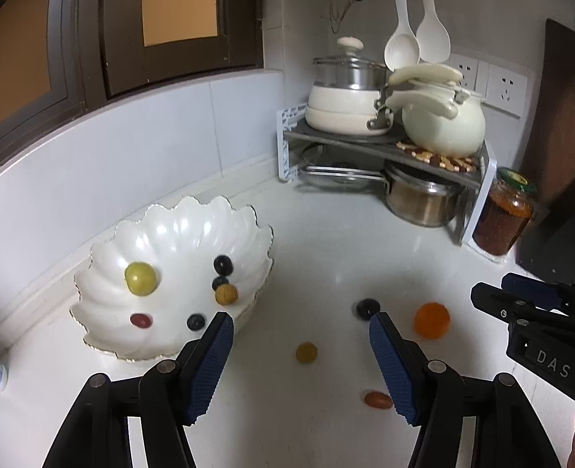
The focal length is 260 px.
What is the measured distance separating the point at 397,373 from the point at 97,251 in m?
0.404

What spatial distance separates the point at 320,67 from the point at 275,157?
0.793ft

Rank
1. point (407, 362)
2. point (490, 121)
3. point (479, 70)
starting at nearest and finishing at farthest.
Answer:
point (407, 362) < point (479, 70) < point (490, 121)

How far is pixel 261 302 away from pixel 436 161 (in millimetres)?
345

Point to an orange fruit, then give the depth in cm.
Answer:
(431, 320), 24.4 cm

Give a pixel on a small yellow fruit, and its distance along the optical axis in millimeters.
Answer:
[306,353], 243 millimeters

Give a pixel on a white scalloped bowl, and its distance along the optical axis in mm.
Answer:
[179,234], 396 mm

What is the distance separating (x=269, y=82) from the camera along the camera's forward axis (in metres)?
0.481

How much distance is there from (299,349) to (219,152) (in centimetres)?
39.5

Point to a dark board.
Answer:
(563,234)

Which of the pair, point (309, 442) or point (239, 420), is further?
point (239, 420)

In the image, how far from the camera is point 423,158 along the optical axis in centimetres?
35.7

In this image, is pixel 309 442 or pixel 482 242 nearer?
pixel 309 442

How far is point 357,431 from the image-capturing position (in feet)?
0.598

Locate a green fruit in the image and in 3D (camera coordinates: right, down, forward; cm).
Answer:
[140, 278], at (-19.5, 5.6, 29.7)

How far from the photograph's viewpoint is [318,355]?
0.255m

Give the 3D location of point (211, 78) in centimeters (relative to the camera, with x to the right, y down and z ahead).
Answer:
(-14.9, -29.8, 41.2)

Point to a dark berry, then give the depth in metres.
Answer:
(367, 309), 0.277 metres

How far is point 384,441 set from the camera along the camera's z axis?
170 mm

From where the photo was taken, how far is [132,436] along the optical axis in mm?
169

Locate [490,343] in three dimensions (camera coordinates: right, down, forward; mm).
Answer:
(260, 138, 230)

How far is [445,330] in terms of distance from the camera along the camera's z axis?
0.240 meters

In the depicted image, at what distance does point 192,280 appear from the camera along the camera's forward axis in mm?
341
